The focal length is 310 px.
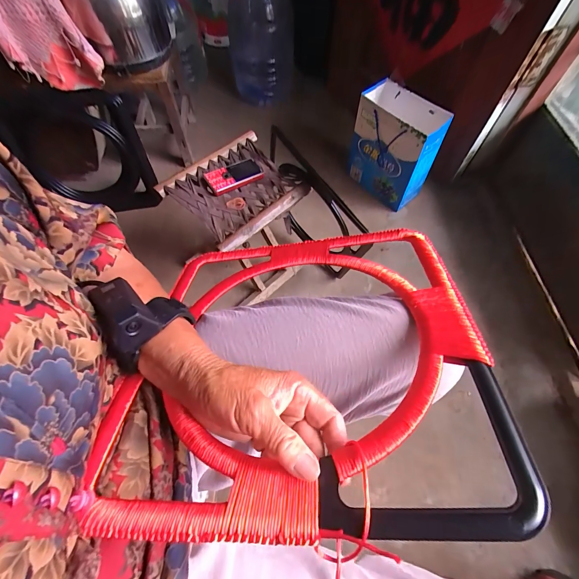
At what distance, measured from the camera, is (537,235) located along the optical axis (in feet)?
2.740

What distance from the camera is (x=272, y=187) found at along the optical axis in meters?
0.688

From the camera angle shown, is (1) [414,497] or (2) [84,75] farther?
(2) [84,75]

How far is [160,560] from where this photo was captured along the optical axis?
24.6cm

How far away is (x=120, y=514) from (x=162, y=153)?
1196 mm

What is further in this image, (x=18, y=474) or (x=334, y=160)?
(x=334, y=160)

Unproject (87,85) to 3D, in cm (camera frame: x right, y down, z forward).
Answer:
(-52.5, -52.9, 80.4)

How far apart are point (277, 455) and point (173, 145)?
1.146 m

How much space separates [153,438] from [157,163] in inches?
45.99

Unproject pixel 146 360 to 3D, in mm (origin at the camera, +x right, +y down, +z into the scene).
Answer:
(-125, 62, 272)

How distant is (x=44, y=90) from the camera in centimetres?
79.3

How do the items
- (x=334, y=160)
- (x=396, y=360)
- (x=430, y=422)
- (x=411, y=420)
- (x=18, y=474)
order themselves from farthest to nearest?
(x=334, y=160) > (x=430, y=422) > (x=396, y=360) > (x=411, y=420) > (x=18, y=474)

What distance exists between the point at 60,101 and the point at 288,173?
2.176 feet

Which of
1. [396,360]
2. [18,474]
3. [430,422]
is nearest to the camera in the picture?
[18,474]

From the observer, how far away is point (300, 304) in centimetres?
33.6

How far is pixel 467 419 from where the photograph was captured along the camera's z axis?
0.717 metres

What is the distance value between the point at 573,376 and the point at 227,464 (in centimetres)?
89.2

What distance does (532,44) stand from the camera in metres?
0.666

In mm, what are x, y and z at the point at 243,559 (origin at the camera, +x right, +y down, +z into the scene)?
(-50, 297, 342)

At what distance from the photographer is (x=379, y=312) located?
1.019 ft

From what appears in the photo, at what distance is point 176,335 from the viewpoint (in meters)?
0.272

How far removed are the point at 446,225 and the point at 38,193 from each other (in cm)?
100.6

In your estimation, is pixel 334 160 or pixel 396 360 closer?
pixel 396 360
